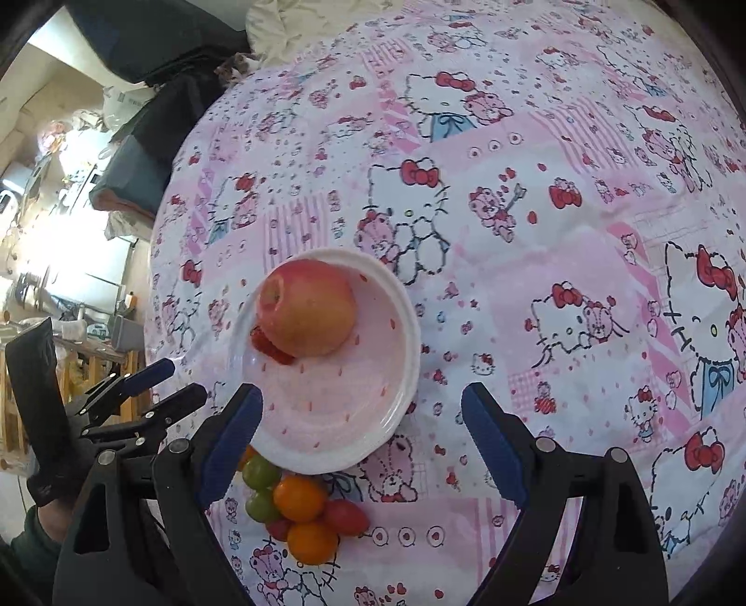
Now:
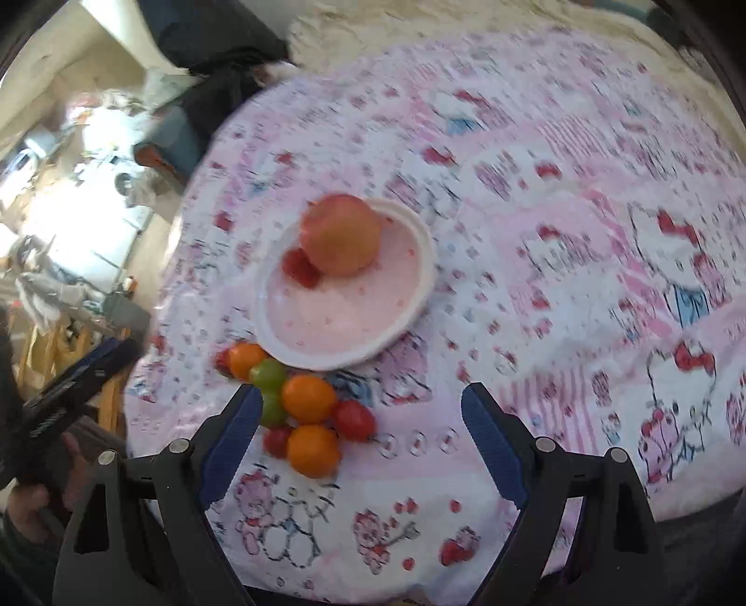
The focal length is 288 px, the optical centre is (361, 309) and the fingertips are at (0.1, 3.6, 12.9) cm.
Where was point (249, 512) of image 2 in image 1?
[266, 577]
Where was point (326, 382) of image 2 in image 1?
[314, 482]
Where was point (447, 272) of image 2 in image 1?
[436, 354]
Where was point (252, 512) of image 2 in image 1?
[269, 577]
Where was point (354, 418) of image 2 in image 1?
[345, 514]
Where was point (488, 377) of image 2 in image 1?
[478, 486]
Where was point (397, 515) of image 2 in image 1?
[389, 594]
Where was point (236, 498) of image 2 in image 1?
[253, 567]
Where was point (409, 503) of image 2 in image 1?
[400, 586]
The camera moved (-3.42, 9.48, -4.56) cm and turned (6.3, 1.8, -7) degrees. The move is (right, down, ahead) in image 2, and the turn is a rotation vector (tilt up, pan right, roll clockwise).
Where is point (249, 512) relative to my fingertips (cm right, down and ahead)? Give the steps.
Same point in image 1: (266, 577)
Lens distortion: too large to triangulate
Estimated depth ≈ 19.5 cm
Right of the camera ≈ -10.0 cm
Down from the camera ≈ 18.1 cm
From the fingertips = (right, down, depth) - fingertips = (-10.0, 18.1, 19.5) - (0.1, 3.6, 12.9) = (-10.1, 14.5, 6.6) cm
Between the fingers? no
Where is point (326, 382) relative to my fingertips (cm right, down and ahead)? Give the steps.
Same point in image 1: (314, 482)
Lens distortion: too large to triangulate
Estimated depth ≈ 22.1 cm
Right of the camera = (x - centre x) * depth / focal length = (326 - 361) * 22.1 / 288 = -2.7 cm
Down from the camera = (y - centre y) * depth / focal length = (382 - 309) * 22.1 / 288 = 5.6 cm
From the fingertips = (right, down, depth) - fingertips = (-2.7, 5.6, 22.1) - (0.1, 3.6, 12.9) = (-2.8, 2.0, 9.2) cm
Between the fingers? no
